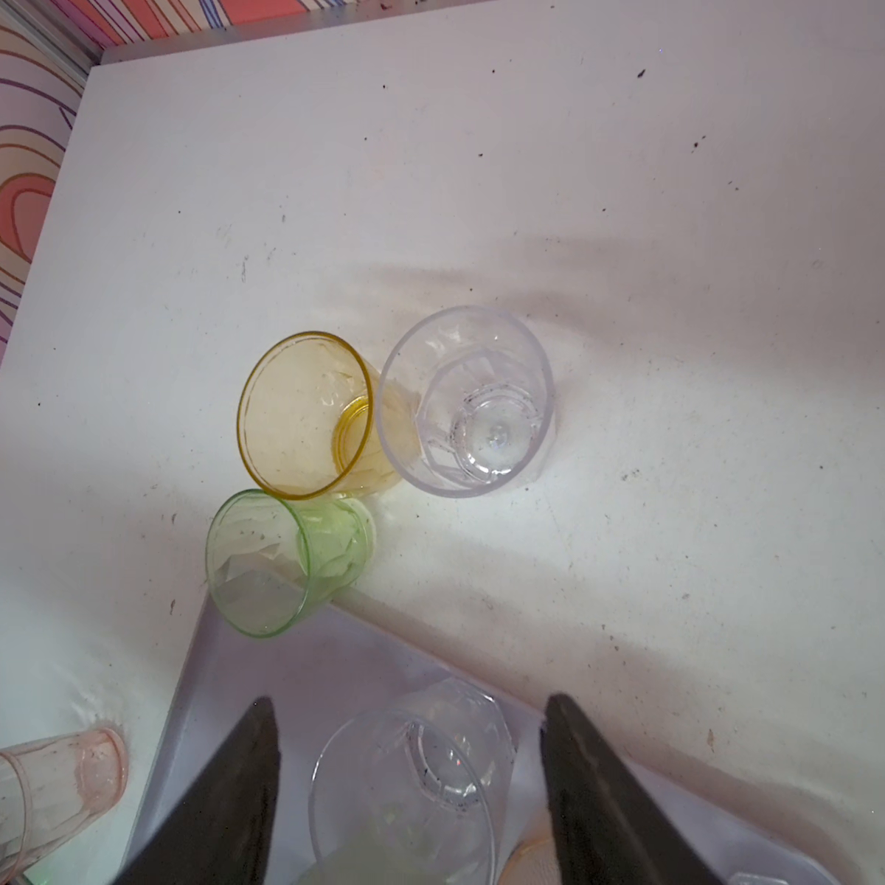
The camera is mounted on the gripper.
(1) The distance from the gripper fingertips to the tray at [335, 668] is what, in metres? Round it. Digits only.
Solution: 0.25
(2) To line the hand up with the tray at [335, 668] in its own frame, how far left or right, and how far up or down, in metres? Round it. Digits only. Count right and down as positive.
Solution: -0.05, 0.18
